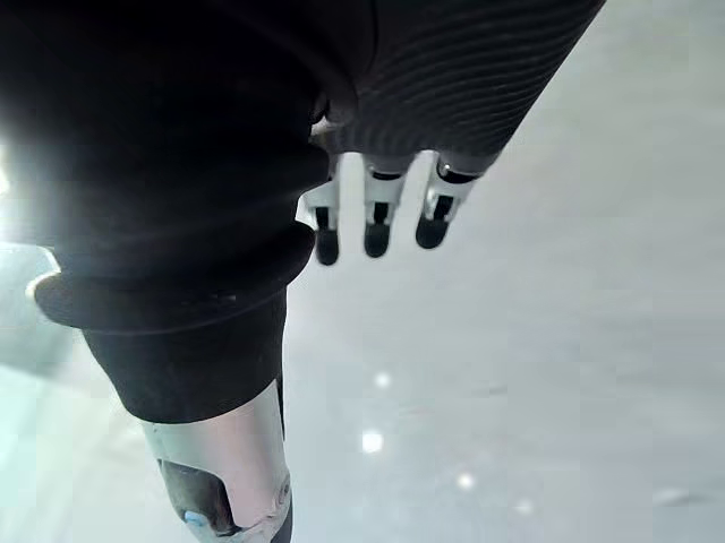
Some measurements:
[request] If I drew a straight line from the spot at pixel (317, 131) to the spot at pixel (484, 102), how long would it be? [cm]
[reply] 3.7cm
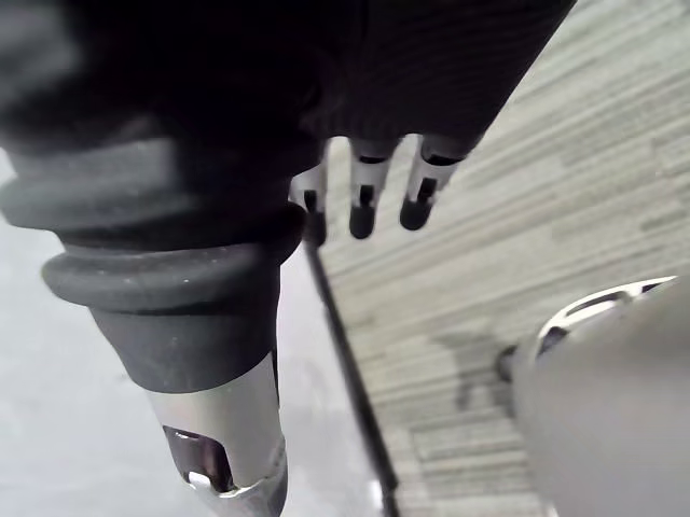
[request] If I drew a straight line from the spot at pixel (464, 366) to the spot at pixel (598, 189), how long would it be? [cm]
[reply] 35.9cm
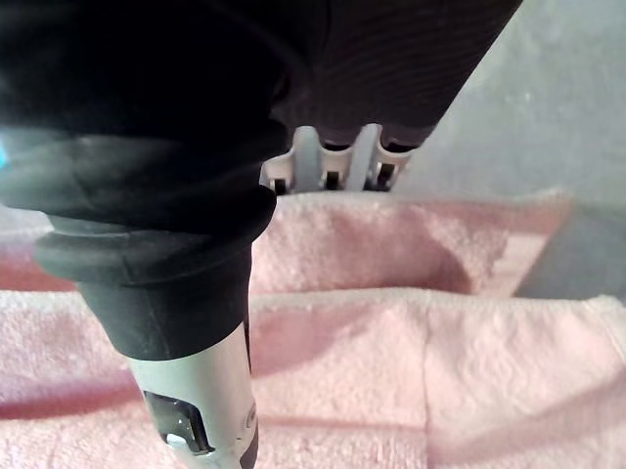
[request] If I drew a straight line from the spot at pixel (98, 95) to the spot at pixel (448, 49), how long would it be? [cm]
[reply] 6.4cm
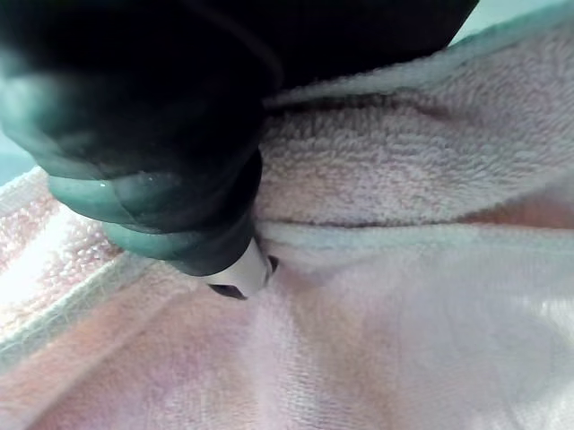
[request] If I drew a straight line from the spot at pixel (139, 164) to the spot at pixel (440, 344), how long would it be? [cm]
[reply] 14.5cm
